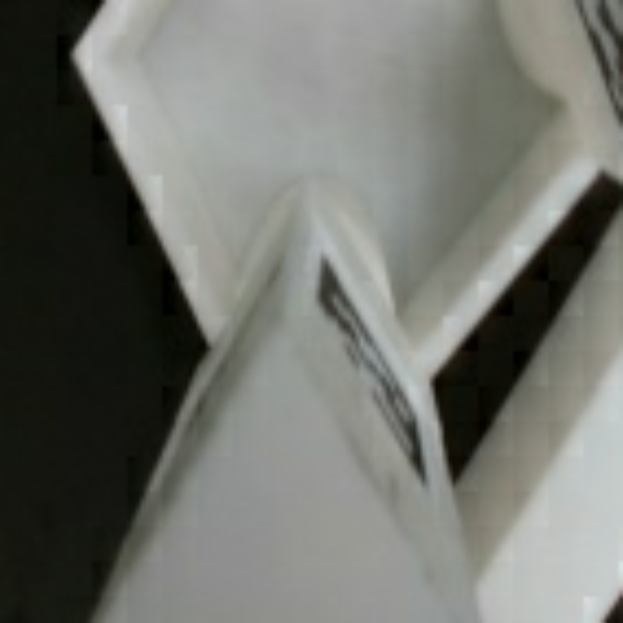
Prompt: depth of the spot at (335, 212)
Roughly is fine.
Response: 5 in

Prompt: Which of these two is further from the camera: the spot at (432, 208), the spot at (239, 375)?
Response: the spot at (432, 208)

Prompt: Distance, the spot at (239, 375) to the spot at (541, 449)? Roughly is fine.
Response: 4 in

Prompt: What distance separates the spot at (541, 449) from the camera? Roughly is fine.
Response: 6 in

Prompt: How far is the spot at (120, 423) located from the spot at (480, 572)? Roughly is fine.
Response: 3 in

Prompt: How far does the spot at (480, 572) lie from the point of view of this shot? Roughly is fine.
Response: 6 in

